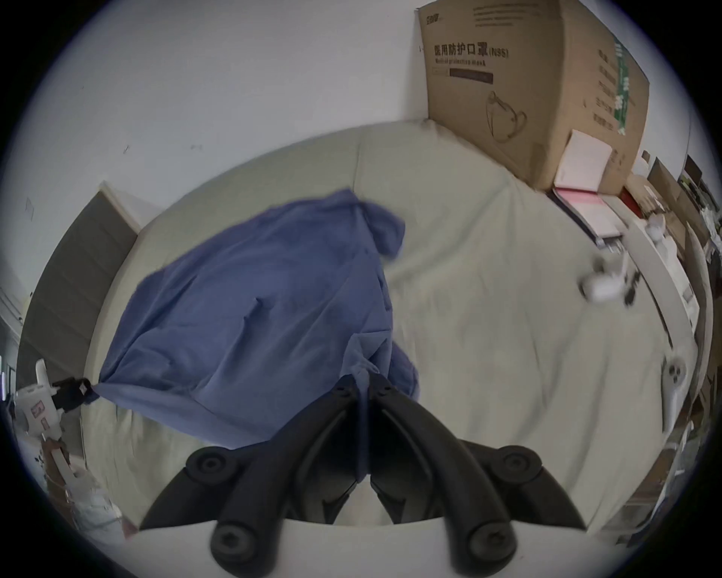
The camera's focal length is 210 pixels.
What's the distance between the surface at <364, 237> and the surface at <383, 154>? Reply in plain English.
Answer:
The distance is about 13.5 inches.
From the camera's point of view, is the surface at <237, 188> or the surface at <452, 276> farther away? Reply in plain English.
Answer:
Farther: the surface at <237, 188>
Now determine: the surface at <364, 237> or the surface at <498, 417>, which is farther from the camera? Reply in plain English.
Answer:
The surface at <364, 237>, I'd say.
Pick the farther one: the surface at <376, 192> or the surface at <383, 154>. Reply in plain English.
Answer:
The farther one is the surface at <383, 154>.
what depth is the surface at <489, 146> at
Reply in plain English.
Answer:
I'd say 16.4 inches.
